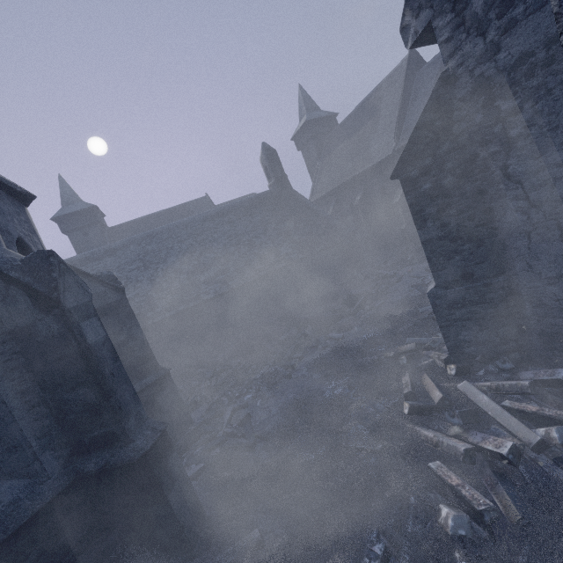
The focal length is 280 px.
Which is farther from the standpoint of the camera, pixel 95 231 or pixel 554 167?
pixel 95 231

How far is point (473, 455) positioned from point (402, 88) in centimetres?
2317

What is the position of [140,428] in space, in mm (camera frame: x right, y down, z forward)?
(-2247, 2345, 4480)

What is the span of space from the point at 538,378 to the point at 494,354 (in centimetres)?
84

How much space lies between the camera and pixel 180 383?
478 inches

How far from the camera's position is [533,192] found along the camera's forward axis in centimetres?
438

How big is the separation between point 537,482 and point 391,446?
2054mm

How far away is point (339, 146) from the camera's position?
28.0 m

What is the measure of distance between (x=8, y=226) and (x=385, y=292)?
13974 millimetres

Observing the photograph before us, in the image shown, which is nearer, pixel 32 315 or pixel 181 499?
pixel 32 315

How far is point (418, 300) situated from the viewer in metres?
11.1

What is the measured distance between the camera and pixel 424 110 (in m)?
5.02

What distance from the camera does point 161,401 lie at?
755cm

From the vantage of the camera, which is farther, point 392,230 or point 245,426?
point 392,230

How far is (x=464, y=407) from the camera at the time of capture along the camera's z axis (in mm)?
5129

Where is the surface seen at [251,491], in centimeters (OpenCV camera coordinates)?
(-58, 400, 537)

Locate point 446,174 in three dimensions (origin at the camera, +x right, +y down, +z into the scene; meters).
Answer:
(3.05, -1.98, 5.21)

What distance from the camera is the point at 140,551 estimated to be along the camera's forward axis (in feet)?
14.6

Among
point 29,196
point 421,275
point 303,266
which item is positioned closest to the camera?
point 29,196

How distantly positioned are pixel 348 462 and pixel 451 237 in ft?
15.3

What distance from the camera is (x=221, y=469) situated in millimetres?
6098

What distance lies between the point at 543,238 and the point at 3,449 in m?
8.67

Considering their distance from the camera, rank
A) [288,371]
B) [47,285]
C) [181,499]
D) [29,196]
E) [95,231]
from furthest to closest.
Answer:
[95,231], [288,371], [29,196], [181,499], [47,285]
